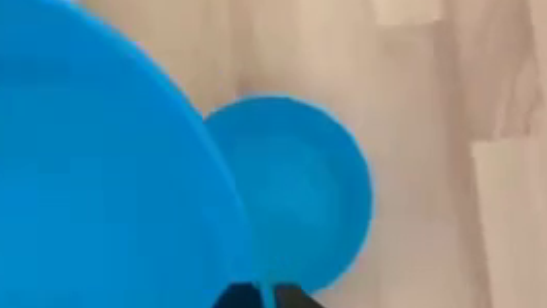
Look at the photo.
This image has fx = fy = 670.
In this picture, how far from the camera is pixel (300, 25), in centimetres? I'd say 44.6 cm.
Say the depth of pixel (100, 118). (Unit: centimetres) Looks like 13.6 cm.
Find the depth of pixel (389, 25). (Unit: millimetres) 444 mm, roughly.
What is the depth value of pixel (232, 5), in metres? It's 0.451 m away.
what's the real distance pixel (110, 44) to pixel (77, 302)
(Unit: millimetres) Approximately 66 mm.
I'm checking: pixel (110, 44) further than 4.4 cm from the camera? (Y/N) Y
